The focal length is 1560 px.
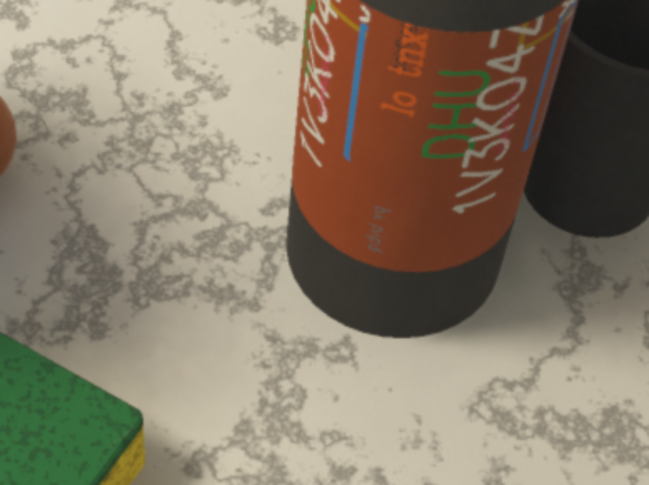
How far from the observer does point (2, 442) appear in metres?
0.46

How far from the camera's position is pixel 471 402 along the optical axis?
51.9cm

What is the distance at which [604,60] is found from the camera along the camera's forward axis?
0.48m

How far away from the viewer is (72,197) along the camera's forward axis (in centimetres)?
55.7

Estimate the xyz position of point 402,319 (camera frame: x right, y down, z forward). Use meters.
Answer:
(0.026, 0.026, 0.522)

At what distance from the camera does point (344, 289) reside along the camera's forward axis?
0.52 metres

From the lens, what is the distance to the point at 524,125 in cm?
45.8

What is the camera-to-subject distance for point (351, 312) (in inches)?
20.68

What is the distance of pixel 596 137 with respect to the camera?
511 millimetres

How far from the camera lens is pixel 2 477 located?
456 mm
